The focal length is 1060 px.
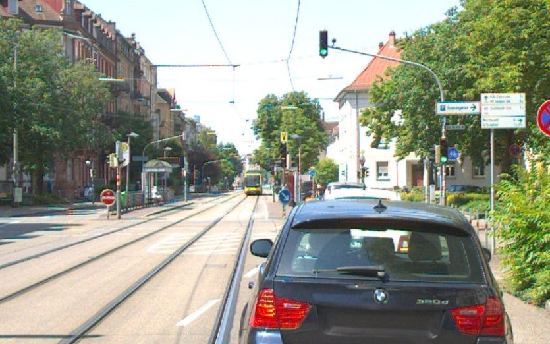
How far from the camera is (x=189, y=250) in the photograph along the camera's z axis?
25.6m

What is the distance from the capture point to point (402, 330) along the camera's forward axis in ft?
20.0

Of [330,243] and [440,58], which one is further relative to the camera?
[440,58]

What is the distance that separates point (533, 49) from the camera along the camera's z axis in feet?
137

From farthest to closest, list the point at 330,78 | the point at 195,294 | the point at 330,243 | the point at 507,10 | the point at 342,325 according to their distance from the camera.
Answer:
1. the point at 330,78
2. the point at 507,10
3. the point at 195,294
4. the point at 330,243
5. the point at 342,325

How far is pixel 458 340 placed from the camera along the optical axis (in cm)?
613

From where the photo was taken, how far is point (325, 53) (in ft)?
117

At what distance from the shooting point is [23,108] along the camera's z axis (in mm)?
68213

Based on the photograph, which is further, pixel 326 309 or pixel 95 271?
pixel 95 271

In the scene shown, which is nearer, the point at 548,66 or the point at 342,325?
the point at 342,325

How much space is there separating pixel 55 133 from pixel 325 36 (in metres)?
41.2

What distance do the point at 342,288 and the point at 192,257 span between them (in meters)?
17.1

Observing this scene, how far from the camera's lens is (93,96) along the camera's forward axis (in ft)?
263

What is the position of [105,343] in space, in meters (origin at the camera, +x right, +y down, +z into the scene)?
(-1.67, 1.61, 10.58)

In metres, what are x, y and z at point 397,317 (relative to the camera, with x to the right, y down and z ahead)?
(0.70, 0.79, 6.05)

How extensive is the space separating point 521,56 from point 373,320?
3738cm

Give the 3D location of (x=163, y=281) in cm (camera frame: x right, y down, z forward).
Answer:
(-180, 167, 1733)

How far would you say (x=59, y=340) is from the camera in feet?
35.5

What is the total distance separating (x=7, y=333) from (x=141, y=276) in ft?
22.2

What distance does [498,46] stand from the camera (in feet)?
150

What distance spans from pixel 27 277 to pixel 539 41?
28289 mm

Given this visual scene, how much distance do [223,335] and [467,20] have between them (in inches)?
1737

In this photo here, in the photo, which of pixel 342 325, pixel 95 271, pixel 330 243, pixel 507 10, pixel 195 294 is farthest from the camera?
pixel 507 10
